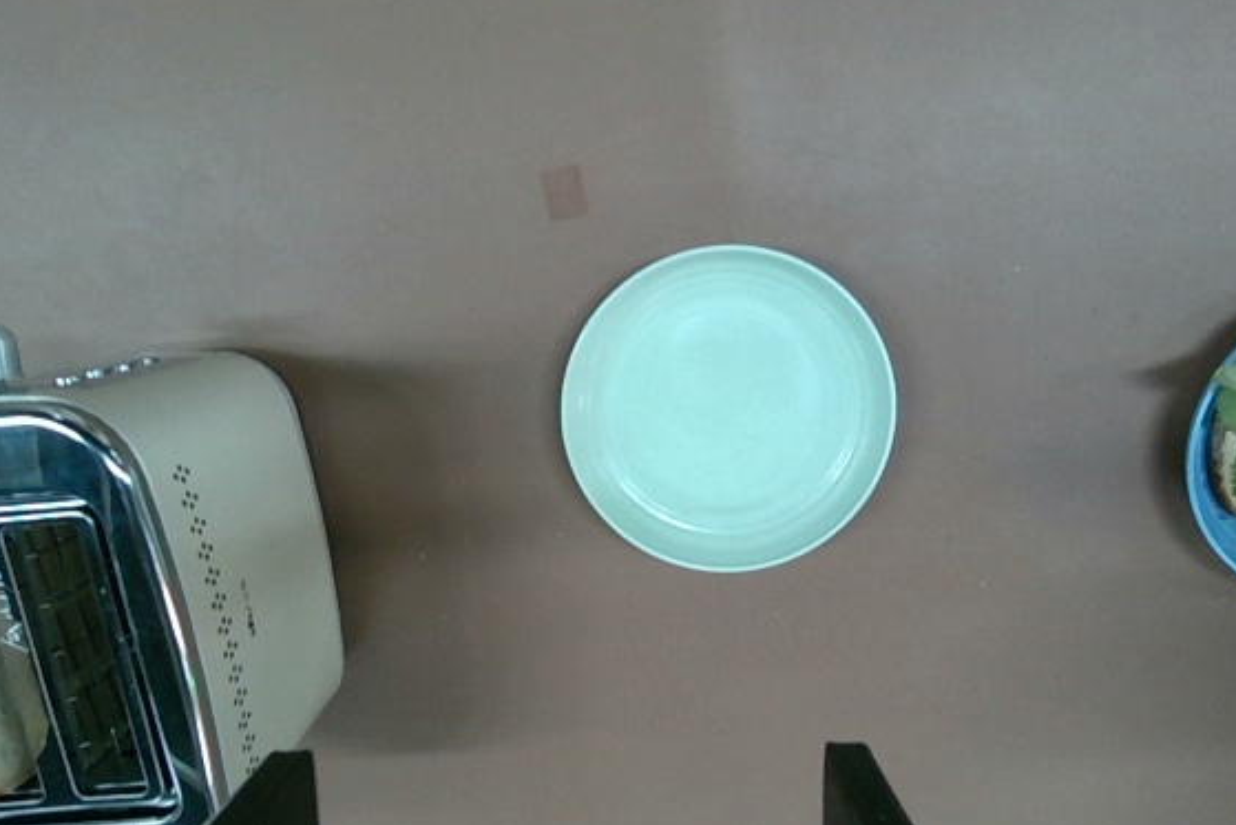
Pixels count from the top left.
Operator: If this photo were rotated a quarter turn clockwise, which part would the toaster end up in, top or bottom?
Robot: Top.
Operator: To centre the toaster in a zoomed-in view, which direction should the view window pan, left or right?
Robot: Left.
